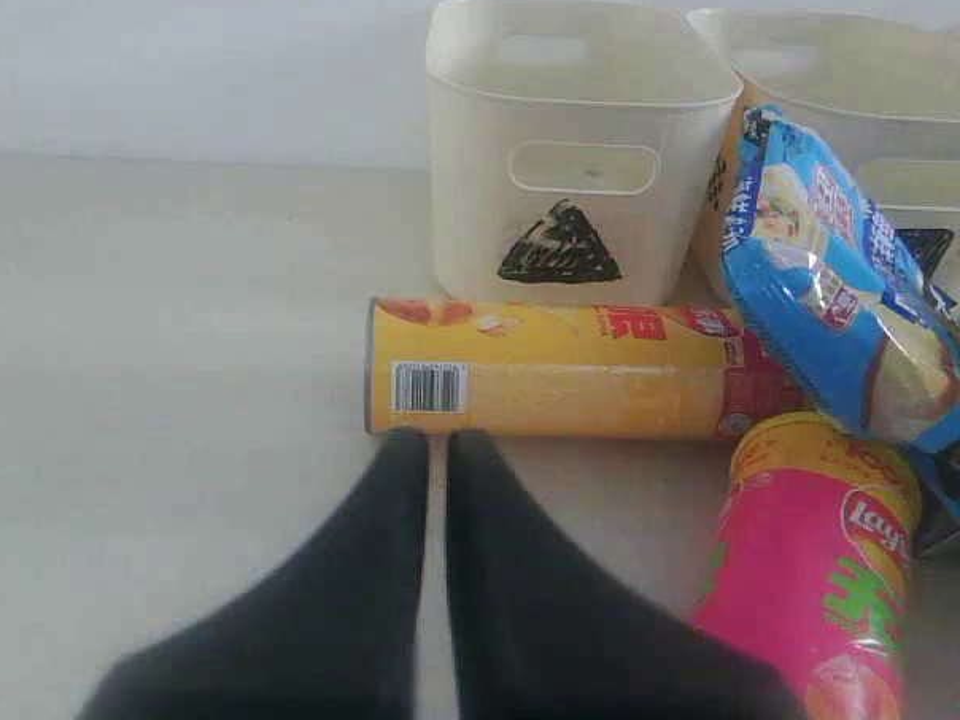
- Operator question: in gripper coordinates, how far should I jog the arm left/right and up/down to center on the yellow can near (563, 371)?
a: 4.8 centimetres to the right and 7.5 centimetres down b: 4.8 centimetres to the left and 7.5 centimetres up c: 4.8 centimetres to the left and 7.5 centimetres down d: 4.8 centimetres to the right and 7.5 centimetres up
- a
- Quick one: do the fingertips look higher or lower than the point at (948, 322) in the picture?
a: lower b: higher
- a
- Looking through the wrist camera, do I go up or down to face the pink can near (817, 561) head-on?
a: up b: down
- b
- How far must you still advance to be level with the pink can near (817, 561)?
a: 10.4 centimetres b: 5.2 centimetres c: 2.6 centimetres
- a
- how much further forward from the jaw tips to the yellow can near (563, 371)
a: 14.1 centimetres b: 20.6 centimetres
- b
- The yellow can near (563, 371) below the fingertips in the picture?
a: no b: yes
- a
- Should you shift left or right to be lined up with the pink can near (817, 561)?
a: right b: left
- a
